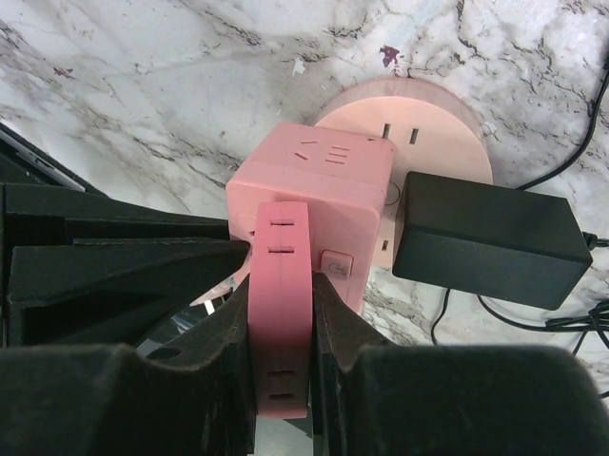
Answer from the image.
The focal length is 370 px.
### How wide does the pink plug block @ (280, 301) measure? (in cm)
about 2 cm

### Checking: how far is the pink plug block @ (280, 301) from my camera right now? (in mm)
about 105 mm

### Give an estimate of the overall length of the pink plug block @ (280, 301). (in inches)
about 3 in

